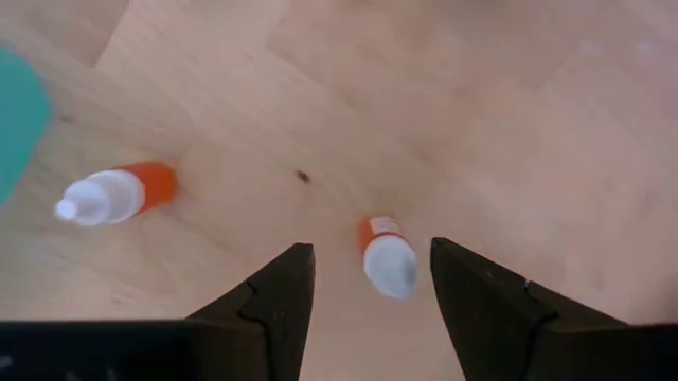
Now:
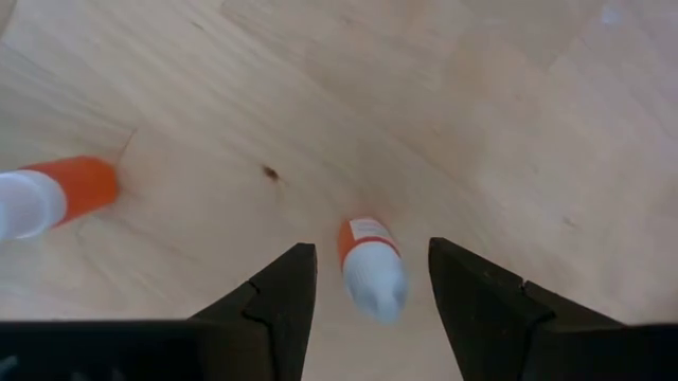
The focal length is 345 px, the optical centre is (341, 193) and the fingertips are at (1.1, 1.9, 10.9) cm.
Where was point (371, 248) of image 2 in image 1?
[387, 241]
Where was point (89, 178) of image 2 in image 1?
[155, 179]
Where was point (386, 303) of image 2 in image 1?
[399, 288]
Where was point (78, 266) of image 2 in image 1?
[139, 254]
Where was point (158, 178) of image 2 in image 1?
[210, 180]
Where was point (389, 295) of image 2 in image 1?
[402, 282]
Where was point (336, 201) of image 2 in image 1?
[357, 201]
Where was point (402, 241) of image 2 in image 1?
[412, 236]
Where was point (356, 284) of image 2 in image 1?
[374, 271]
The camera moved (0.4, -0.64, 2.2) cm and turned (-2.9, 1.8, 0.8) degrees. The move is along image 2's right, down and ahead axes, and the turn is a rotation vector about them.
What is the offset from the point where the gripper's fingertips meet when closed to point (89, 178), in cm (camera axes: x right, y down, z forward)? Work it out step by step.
Match in image 1: (155, 179)
Lens distortion: small
Corrected for the turn = (155, 179) rotated by (2.9, -1.8, -0.8) degrees = (140, 164)
Shift in x = 140 − 89 = 51 px
Pixels from centre = 140 − 341 = -201 px
Depth = (focal length × move right − pixels from centre × move ahead) / shift = (345 × 0.4 − (-201) × 2.2) / 51 = (138 − (-442.2)) / 51 = 580.2 / 51 = 11.4 cm
Right of the camera = (x − centre x) × depth / focal length = (89 − 341) × 11.4 / 345 = -8.3 cm
Down from the camera = (y − centre y) × depth / focal length = (178 − 193) × 11.4 / 345 = -0.5 cm
From the fingertips = (right, down, depth) − fingertips = (-8.3, -0.5, 11.4) − (1.1, 1.9, 10.9) = (-9.4, -2.4, 0.5) cm
Is that point where the fingertips would close? no
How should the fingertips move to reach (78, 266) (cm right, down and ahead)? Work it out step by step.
Match in image 1: (139, 254)
Lens distortion: small
Corrected for the turn = (139, 254) rotated by (2.9, -1.8, -0.8) degrees = (127, 240)
Shift in x = 127 − 78 = 49 px
Pixels from centre = 127 − 341 = -214 px
Depth = (focal length × move right − pixels from centre × move ahead) / shift = (345 × 0.4 − (-214) × 2.2) / 49 = (138 − (-470.8)) / 49 = 608.8 / 49 = 12.4 cm
Right of the camera ≈ -9.6 cm
Down from the camera ≈ 2.7 cm
From the fingertips = (right, down, depth) − fingertips = (-9.6, 2.7, 12.4) − (1.1, 1.9, 10.9) = (-10.7, 0.8, 1.5) cm
Is that point where the fingertips would close? no
